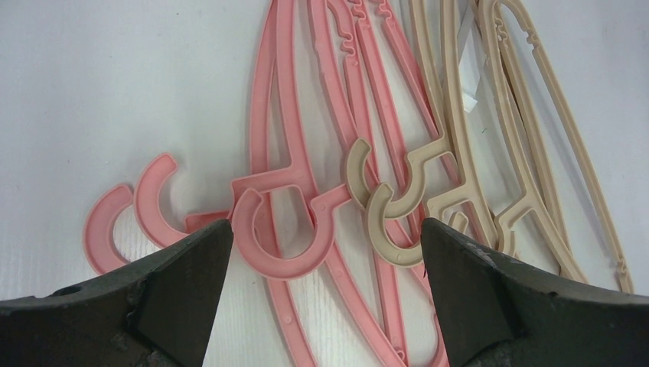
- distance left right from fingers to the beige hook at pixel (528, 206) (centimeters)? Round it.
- right 20 cm
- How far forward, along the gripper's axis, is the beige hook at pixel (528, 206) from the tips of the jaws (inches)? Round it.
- 4 in
